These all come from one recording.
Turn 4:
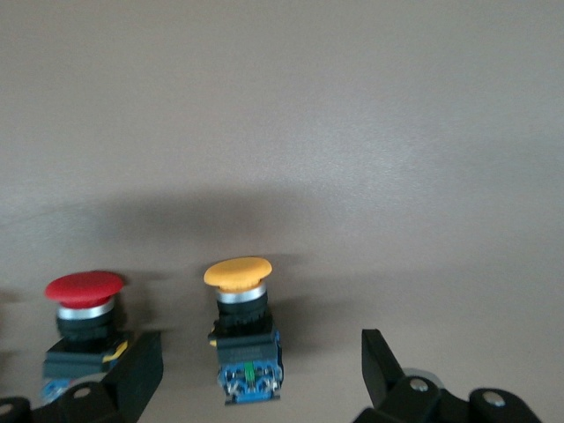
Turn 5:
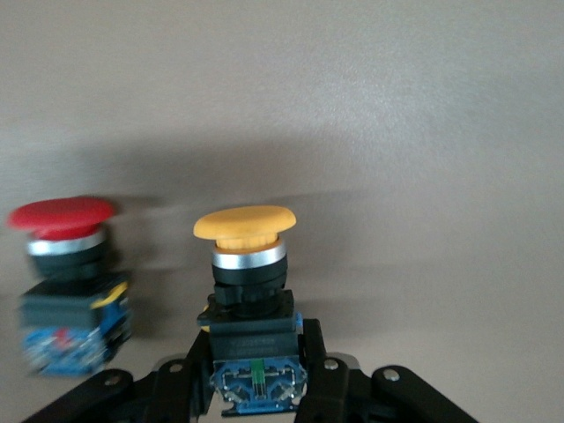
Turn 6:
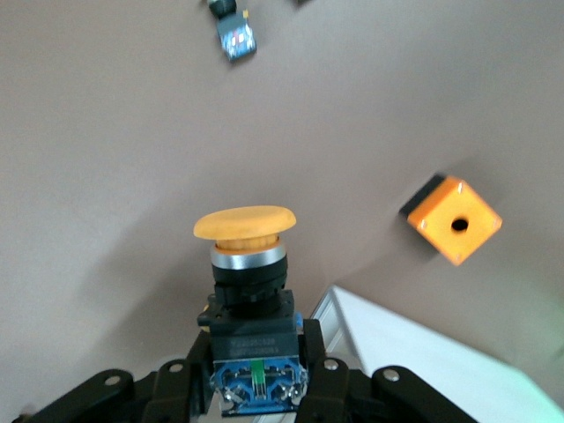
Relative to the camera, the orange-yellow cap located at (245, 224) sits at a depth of 12.3 cm.
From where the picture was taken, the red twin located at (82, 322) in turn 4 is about 19.2 cm away.
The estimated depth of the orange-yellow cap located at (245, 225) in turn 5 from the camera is 12.2 cm.
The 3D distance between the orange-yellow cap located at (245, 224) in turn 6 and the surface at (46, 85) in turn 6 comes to 41.6 cm.
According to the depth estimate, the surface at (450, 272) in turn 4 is 22.2 cm from the camera.
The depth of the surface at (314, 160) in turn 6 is 43.7 cm.
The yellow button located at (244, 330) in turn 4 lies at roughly 19.6 cm from the camera.
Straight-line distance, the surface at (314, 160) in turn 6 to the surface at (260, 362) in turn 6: 33.6 cm.
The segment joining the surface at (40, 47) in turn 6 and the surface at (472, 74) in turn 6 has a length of 50.9 cm.
